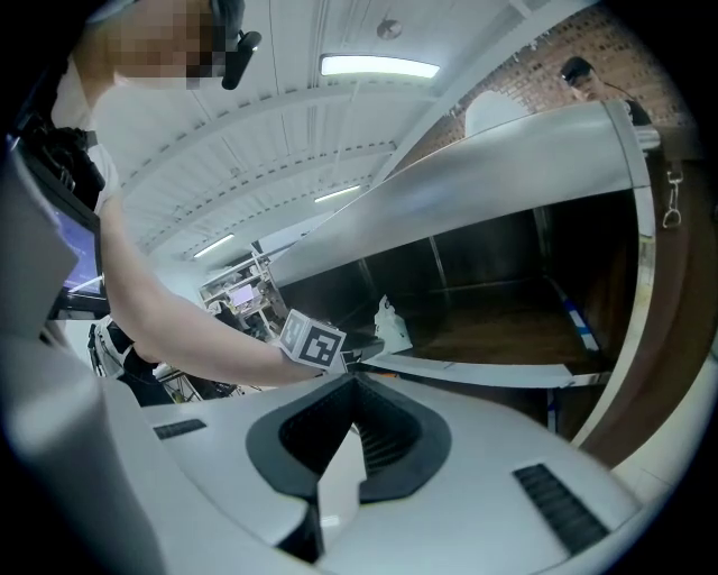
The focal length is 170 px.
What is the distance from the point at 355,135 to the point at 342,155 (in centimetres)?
45.7

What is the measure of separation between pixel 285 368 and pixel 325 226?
0.770 feet

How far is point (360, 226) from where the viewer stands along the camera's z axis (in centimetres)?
22.4

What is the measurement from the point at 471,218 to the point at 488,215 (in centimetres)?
1.6

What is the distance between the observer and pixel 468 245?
0.478m

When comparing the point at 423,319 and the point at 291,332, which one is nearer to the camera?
the point at 291,332

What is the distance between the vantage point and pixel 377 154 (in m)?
2.792

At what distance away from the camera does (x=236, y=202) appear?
8.445 ft

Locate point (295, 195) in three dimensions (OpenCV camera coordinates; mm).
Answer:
(-1482, -2099, 3553)

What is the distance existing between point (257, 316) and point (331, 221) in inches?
144.61

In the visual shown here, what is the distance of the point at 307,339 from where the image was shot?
22.0 cm

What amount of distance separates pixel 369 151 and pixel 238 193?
2.502 meters

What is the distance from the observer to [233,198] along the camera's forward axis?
2.314 meters

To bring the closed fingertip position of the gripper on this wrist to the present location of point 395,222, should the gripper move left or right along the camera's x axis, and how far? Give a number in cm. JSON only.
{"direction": "right", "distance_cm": 5.1}

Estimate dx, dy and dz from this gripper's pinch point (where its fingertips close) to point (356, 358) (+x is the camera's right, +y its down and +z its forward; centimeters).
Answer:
(0.2, 7.7, 17.8)

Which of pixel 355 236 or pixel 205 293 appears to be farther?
pixel 205 293

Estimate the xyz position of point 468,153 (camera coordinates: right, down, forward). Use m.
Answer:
(0.100, -0.121, 0.115)

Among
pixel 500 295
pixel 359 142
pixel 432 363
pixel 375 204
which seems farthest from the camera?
pixel 359 142

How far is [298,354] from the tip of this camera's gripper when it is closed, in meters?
0.138

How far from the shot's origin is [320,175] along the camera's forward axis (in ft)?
10.137

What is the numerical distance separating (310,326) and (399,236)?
0.542 ft

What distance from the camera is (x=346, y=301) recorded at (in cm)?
71.2

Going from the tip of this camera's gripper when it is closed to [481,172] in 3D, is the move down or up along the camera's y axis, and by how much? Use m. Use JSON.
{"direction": "up", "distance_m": 0.156}

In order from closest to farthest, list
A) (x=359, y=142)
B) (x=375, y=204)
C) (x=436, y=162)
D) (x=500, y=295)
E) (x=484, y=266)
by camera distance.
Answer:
(x=436, y=162), (x=375, y=204), (x=500, y=295), (x=484, y=266), (x=359, y=142)

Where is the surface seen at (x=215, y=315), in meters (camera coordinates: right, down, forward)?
(-2.432, 0.503, 2.347)

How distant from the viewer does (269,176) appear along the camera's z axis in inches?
94.21

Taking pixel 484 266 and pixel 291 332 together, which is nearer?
pixel 291 332
